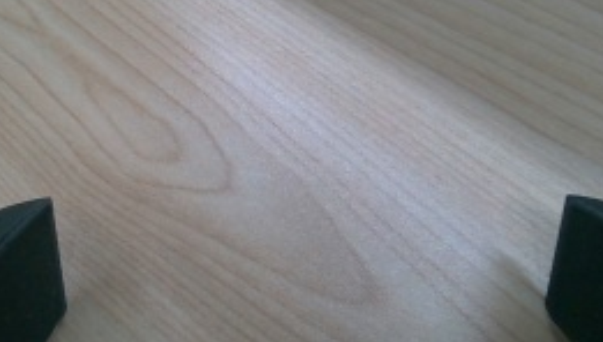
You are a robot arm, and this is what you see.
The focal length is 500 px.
**What is the distance between the camera and the spot at pixel <421, 273>?**
Roughly 8.8 centimetres.

**Estimate depth: the spot at pixel <296, 255>.**
Roughly 8.7 centimetres.

**how far away is the spot at pixel <527, 269> from the camera in this shot**
Roughly 9.0 centimetres.

**What's the range from the camera to the spot at pixel <285, 218>?**
Roughly 9.0 centimetres.

